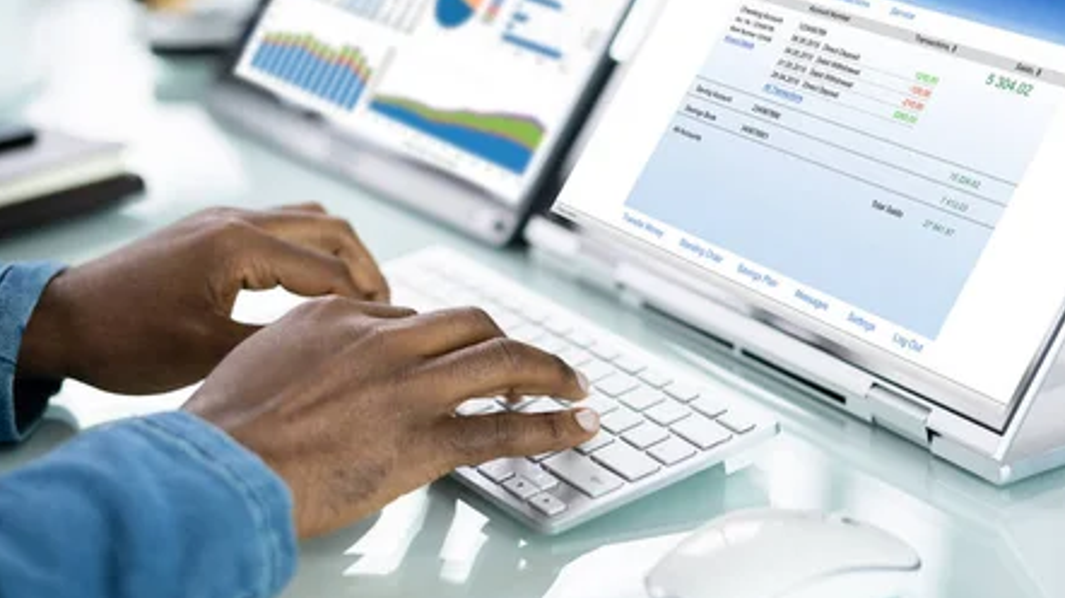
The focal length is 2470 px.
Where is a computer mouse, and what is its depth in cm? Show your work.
Location: (777, 575)
Endpoints: (649, 591), (919, 558)
Apparent size = sqrt((919 - 649)**2 + (591 - 558)**2) = 272 px
Real size ~ 10.2 cm
Depth = focal length * real size / apparent size = 2470 * 10.2 / 272 = 92.6 cm
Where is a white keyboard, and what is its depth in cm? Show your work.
Location: (620, 389)
Endpoints: (384, 268), (697, 471)
Apparent size = sqrt((697 - 384)**2 + (471 - 268)**2) = 373 px
Real size ~ 16.0 cm
Depth = focal length * real size / apparent size = 2470 * 16.0 / 373 = 106.0 cm
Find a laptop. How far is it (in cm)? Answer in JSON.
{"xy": [449, 13], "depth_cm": 134.3}
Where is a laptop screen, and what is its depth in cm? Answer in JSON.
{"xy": [899, 124], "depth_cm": 108.1}
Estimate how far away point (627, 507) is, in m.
1.02
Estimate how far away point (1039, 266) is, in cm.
102.2
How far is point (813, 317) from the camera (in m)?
1.09
